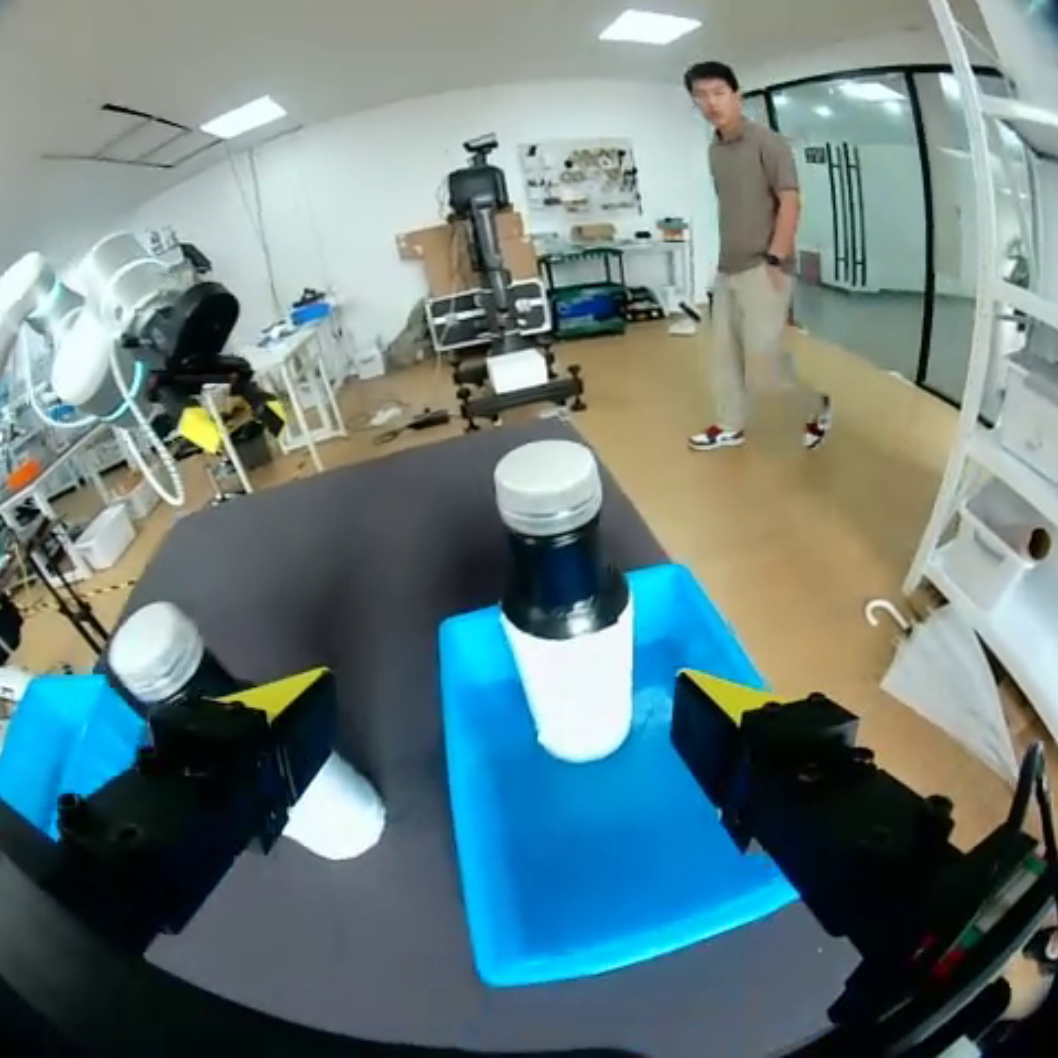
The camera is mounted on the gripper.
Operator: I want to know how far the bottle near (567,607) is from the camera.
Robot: 192 millimetres
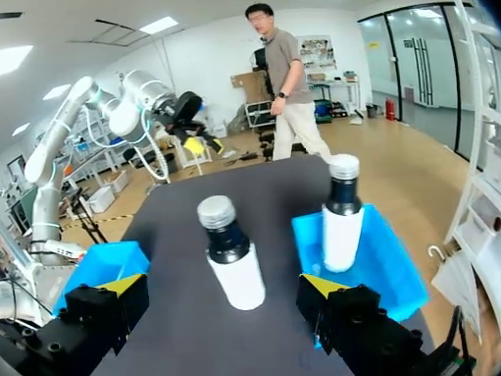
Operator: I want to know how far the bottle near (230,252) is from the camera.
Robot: 246 millimetres
